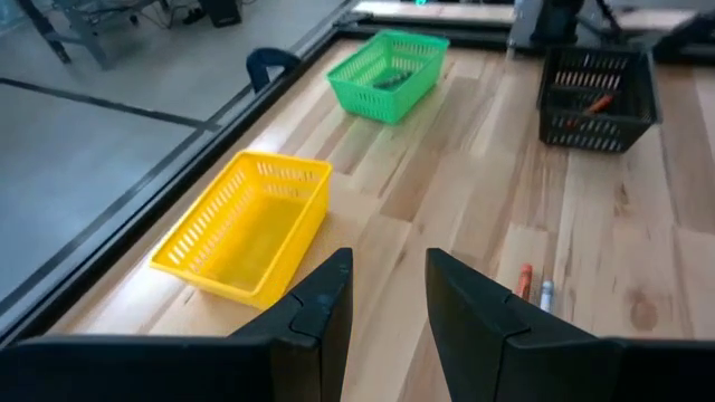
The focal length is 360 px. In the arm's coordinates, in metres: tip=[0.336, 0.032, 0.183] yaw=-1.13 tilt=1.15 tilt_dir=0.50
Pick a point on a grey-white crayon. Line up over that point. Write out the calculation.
Grey-white crayon: at (547, 288)
Where the gripper would land: below the image
Offset right in the image ≈ 0.120 m
Offset up in the image ≈ 0.097 m
Image right, in the arm's axes = (cos(yaw), sin(yaw)) = (cos(-1.13), sin(-1.13)) = (0.427, -0.904)
Image up, in the arm's axes = (-sin(yaw), cos(yaw)) = (0.904, 0.427)
Move = offset right * image right + offset up * image up = 0.120 * (0.427, -0.904) + 0.097 * (0.904, 0.427) = (0.139, -0.067) m
New position = tip + move = (0.336, 0.032) + (0.139, -0.067) = (0.475, -0.035) m
Distance to move = sqrt(0.139^2 + (-0.067)^2) = 0.154 m
Already lined up (within 0.02 m)? 0.154 >= 0.02, so no
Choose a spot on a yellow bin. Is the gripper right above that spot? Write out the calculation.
Yellow bin: at (235, 246)
Where the gripper would land: below the image
Offset right in the image ≈ -0.164 m
Offset up in the image ≈ 0.169 m
Image right, in the arm's axes = (cos(yaw), sin(yaw)) = (cos(-1.13), sin(-1.13)) = (0.427, -0.904)
Image up, in the arm's axes = (-sin(yaw), cos(yaw)) = (0.904, 0.427)
Move = offset right * image right + offset up * image up = -0.164 * (0.427, -0.904) + 0.169 * (0.904, 0.427) = (0.083, 0.220) m
New position = tip + move = (0.336, 0.032) + (0.083, 0.220) = (0.419, 0.252) m
Distance to move = sqrt(0.083^2 + 0.220^2) = 0.235 m
Lined up (within 0.02 m)? 0.235 >= 0.02, so no
